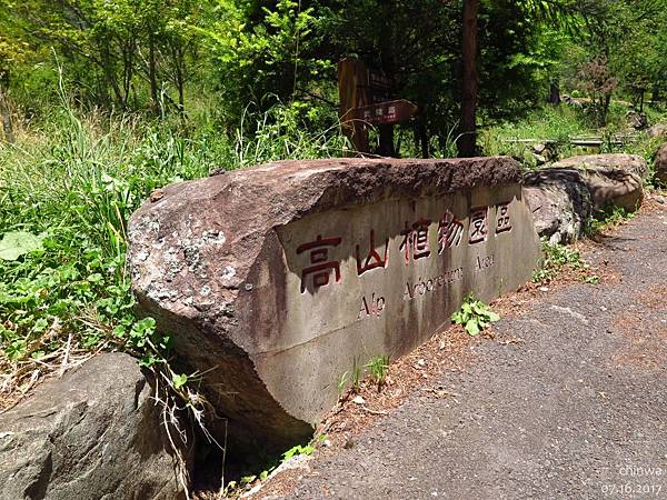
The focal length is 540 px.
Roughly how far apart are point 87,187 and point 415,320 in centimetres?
188

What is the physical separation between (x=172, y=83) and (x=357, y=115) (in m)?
5.54

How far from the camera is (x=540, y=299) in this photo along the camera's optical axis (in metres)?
3.81

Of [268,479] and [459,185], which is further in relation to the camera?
[459,185]

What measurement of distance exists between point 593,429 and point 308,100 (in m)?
4.65

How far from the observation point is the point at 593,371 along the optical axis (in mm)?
2816

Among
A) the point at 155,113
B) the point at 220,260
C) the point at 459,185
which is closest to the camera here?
the point at 220,260

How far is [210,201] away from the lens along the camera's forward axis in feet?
6.93

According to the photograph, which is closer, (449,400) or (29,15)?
(449,400)

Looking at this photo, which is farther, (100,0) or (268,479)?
(100,0)

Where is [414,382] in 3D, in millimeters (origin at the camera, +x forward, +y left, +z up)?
(2734, -410, -675)

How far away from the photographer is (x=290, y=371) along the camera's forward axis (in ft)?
7.30

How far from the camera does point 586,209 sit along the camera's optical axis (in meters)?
5.34

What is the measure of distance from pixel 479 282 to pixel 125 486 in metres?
2.43

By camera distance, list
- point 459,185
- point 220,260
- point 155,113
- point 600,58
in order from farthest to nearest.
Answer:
point 600,58, point 155,113, point 459,185, point 220,260

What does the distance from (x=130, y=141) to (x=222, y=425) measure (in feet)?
6.90

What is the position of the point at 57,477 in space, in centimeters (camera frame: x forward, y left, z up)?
(176, 91, -75)

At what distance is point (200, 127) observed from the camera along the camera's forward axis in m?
4.23

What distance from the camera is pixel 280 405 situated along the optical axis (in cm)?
221

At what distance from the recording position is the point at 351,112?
432cm

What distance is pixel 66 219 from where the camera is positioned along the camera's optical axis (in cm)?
281

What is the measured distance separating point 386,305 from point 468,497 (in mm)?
1015

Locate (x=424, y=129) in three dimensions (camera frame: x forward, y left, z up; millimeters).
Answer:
(6137, -1033, 1376)
